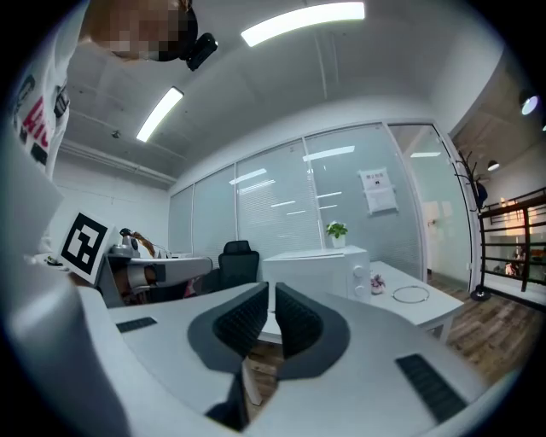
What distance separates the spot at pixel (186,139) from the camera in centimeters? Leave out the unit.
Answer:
236
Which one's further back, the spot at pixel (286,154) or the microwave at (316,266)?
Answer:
spot at pixel (286,154)
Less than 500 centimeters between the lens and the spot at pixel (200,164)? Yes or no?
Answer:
Yes
